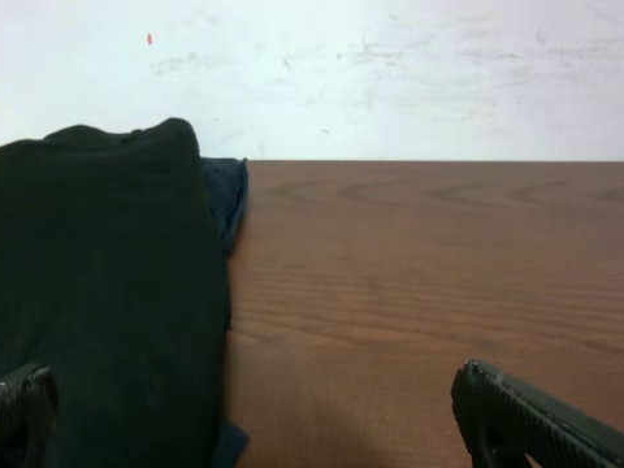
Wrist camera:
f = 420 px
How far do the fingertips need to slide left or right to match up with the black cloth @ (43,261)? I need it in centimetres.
left by 14.6 cm

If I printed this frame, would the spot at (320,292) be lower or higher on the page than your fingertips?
higher

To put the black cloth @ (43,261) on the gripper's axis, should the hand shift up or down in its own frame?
down

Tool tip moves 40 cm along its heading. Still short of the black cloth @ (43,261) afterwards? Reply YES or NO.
NO

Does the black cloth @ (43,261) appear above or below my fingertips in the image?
above

